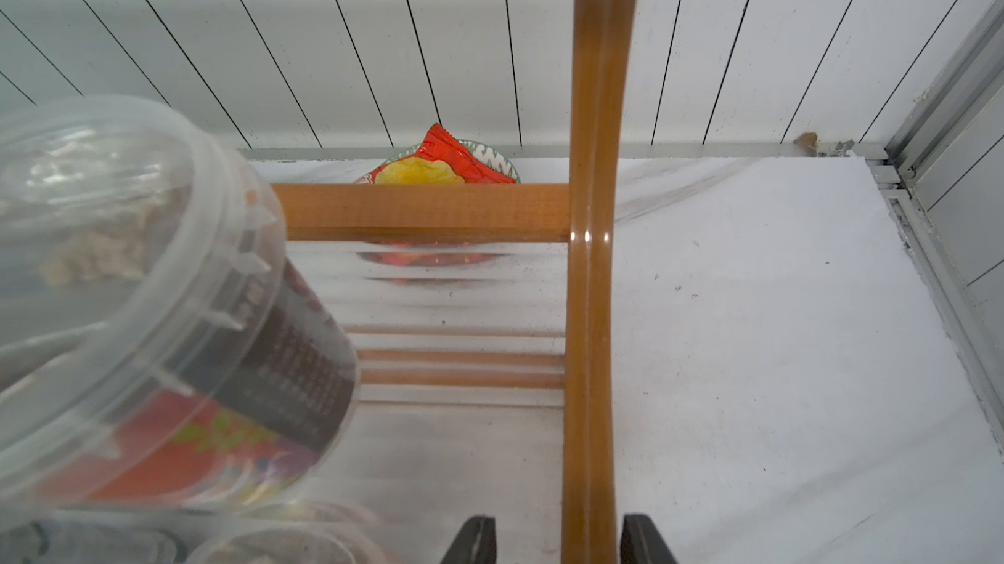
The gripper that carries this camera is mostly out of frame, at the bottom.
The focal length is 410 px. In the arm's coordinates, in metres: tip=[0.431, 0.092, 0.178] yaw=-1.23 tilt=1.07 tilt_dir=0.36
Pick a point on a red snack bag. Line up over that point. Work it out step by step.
Red snack bag: at (443, 162)
Spot straight below the gripper: (562, 538)
Gap right in the picture ≈ -0.092 m
Gap up in the picture ≈ 0.242 m
Picture right, in the arm's axes = (cos(yaw), sin(yaw)) = (cos(-1.23), sin(-1.23)) = (0.334, -0.942)
Picture up, in the arm's axes = (-sin(yaw), cos(yaw)) = (0.942, 0.334)
Move = gap right * picture right + gap up * picture up = -0.092 * (0.334, -0.942) + 0.242 * (0.942, 0.334) = (0.197, 0.167) m
New position = tip + move = (0.431, 0.092) + (0.197, 0.167) = (0.628, 0.259) m
Length of the move = sqrt(0.197^2 + 0.167^2) = 0.258 m
Lined up before the move (within 0.02 m)? 0.258 >= 0.02, so no
